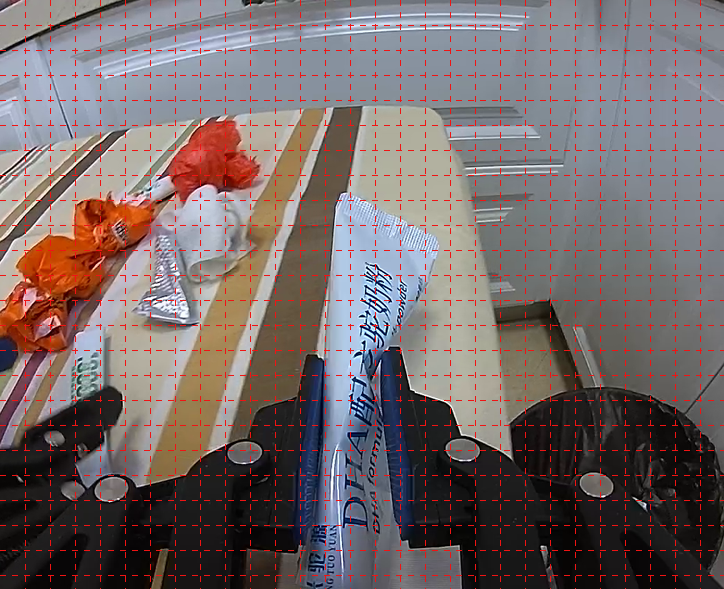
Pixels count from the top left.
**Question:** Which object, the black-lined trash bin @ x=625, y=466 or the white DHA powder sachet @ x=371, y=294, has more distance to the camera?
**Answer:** The black-lined trash bin.

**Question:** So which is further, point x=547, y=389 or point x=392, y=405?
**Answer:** Point x=547, y=389.

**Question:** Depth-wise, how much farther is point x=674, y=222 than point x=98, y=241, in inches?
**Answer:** About 6.6 inches further away.

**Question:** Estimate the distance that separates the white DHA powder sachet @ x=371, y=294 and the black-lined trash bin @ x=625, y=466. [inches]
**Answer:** Roughly 16.7 inches in a straight line.

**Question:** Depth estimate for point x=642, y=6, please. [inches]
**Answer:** 14.1 inches, roughly.

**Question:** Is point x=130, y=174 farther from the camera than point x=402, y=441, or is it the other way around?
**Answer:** Point x=130, y=174, I'd say.

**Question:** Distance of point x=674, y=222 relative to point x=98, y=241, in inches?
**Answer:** It comes to 21.8 inches.

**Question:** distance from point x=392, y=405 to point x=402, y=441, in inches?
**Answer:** I get 0.5 inches.

